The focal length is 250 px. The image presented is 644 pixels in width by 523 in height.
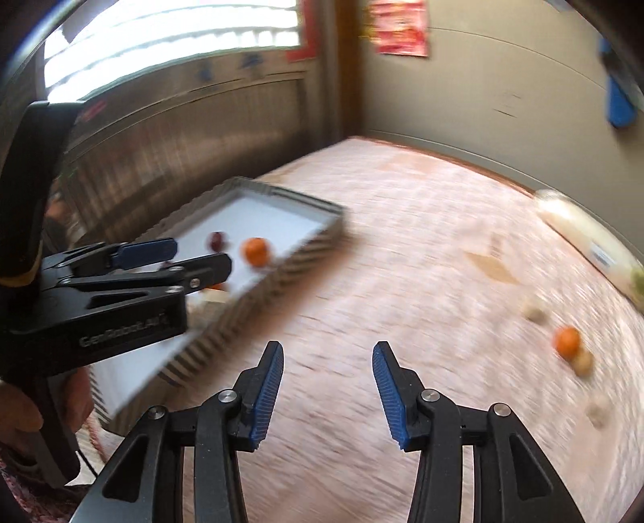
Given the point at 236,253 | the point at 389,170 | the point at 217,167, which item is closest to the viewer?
the point at 236,253

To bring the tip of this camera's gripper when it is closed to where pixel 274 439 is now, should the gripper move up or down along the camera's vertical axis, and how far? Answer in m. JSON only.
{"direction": "down", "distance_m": 0.069}

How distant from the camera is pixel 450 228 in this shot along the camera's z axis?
291mm

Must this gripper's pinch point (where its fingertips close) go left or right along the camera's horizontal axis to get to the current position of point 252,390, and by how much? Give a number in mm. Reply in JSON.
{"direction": "left", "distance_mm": 26}

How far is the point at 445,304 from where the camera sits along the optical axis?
0.698 feet

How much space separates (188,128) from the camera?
0.370m

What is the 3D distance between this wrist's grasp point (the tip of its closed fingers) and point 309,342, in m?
0.069

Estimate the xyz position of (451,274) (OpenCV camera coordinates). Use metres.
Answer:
(0.136, -0.012, 0.238)

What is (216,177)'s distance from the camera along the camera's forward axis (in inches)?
19.17

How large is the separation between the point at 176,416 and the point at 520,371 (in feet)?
0.795

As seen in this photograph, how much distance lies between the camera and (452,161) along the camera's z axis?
0.471m

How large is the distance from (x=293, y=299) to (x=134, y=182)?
0.402 meters

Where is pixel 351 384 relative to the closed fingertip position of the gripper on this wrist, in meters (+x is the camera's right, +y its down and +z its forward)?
(0.020, 0.036, 0.042)

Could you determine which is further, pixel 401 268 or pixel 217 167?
pixel 217 167

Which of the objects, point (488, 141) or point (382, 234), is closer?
point (382, 234)

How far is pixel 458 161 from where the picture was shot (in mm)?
471

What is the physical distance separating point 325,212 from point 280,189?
86 millimetres

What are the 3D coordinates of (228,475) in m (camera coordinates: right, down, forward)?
(-0.023, 0.046, 0.043)

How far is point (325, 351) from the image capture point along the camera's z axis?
0.191 meters

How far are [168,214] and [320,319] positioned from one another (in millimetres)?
425

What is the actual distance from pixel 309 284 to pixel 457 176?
1.302ft

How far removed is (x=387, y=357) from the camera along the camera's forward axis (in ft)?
0.324

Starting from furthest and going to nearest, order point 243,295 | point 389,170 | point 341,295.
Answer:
1. point 389,170
2. point 341,295
3. point 243,295

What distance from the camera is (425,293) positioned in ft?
0.734

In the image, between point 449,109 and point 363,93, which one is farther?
point 363,93

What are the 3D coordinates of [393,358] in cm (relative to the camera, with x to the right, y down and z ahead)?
(2.9, 3.1, 9.9)

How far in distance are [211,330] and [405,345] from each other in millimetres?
159
